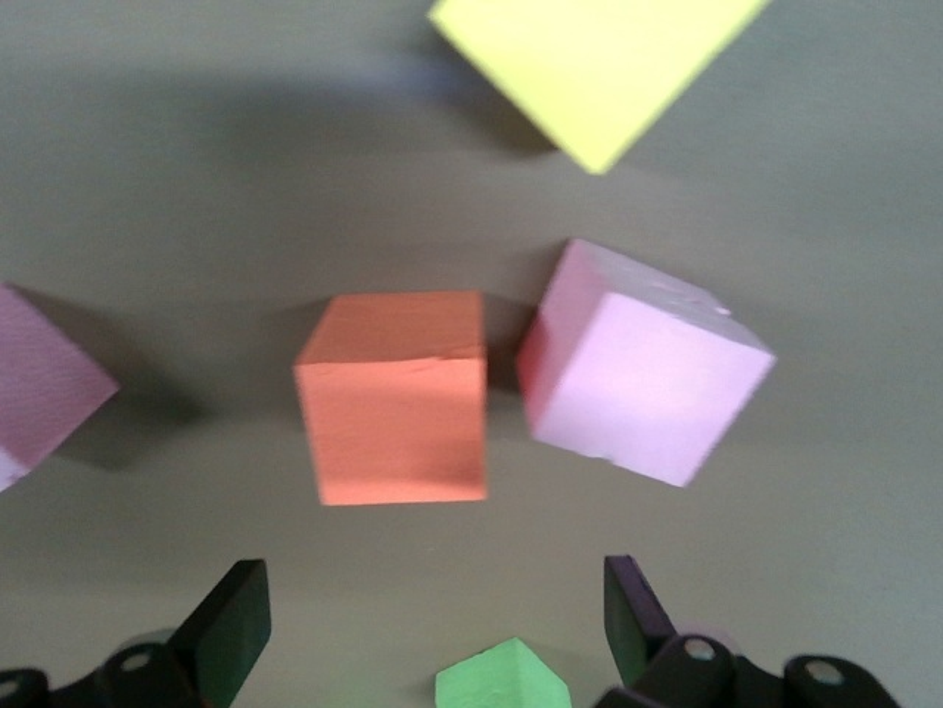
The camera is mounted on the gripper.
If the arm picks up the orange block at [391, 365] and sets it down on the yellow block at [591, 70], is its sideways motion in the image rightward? yes
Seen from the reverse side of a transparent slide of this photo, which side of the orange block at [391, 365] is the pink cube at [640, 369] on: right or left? left
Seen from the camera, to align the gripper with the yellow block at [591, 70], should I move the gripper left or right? right
